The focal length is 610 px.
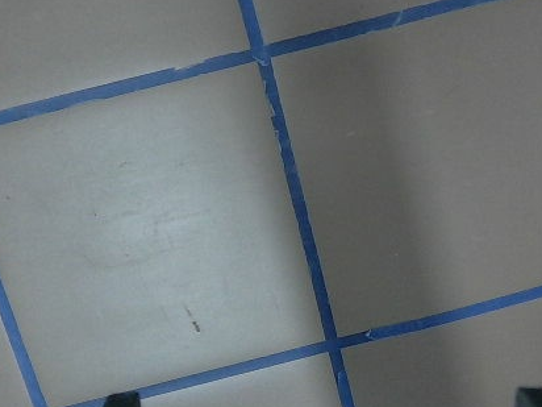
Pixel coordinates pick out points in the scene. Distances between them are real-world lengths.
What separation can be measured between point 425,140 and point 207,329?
227mm

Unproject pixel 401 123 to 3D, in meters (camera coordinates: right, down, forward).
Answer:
(0.099, -0.061, 0.459)

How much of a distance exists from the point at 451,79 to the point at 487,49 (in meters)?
0.034

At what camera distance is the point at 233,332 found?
1.618ft

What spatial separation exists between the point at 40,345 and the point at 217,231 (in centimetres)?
16.9

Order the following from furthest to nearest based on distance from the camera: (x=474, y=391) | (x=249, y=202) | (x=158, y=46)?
(x=474, y=391)
(x=249, y=202)
(x=158, y=46)

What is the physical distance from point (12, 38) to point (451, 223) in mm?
355

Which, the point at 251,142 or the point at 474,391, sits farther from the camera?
the point at 474,391

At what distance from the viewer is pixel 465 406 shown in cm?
51.9

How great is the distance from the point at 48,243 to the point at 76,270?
0.099 ft

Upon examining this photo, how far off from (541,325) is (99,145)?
0.382 meters

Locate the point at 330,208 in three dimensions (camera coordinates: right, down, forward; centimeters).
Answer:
(4.6, 0.4, 47.2)

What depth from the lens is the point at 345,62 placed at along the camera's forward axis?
0.446m

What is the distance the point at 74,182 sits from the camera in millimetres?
457

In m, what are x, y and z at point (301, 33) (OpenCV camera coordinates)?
(0.022, -0.123, 0.439)

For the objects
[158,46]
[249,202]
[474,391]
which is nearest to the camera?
[158,46]

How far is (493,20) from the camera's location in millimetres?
443

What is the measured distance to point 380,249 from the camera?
19.00 inches

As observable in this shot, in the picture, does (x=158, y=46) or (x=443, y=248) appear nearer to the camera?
(x=158, y=46)

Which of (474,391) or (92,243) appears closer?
(92,243)

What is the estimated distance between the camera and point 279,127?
0.455 meters

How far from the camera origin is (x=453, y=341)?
50.5 centimetres

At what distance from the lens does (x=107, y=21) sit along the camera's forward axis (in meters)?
0.431
